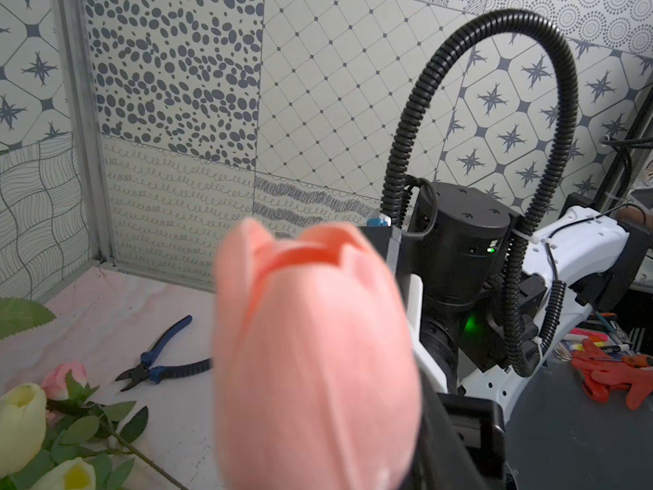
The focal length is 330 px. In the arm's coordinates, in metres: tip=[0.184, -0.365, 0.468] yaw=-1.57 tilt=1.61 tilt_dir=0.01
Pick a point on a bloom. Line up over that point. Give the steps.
Bloom: pixel (12, 429)
Going straight down, the gripper lands: below the picture
Error right in the picture ≈ -0.192 m
Error up in the picture ≈ 0.060 m
Picture right, in the arm's axes = (cos(yaw), sin(yaw)) = (cos(-1.57), sin(-1.57)) = (0.001, -1.000)
Picture up, in the arm's axes = (-sin(yaw), cos(yaw)) = (1.000, 0.001)
Move = error right * picture right + error up * picture up = -0.192 * (0.001, -1.000) + 0.060 * (1.000, 0.001) = (0.060, 0.192) m
Target = tip + move = (0.184, -0.365) + (0.060, 0.192) = (0.244, -0.173) m
Length of the move = sqrt(0.060^2 + 0.192^2) = 0.201 m
Lined up to begin with (within 0.02 m)? 0.201 >= 0.02, so no
